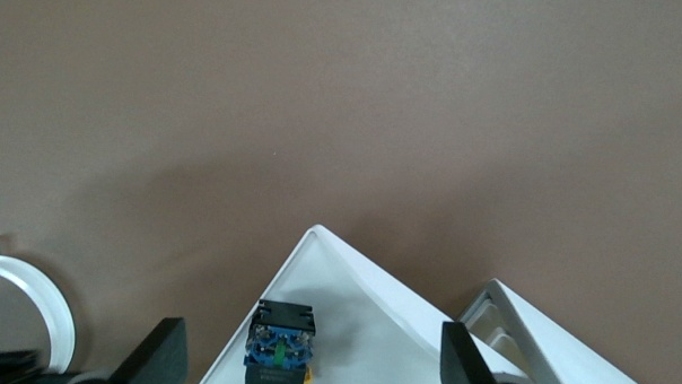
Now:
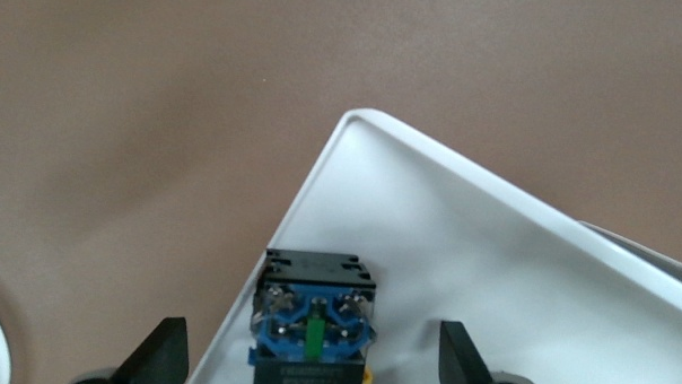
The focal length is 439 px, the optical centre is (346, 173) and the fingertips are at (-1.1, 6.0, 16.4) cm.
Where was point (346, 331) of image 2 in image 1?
[297, 352]
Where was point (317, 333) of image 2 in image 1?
[281, 352]
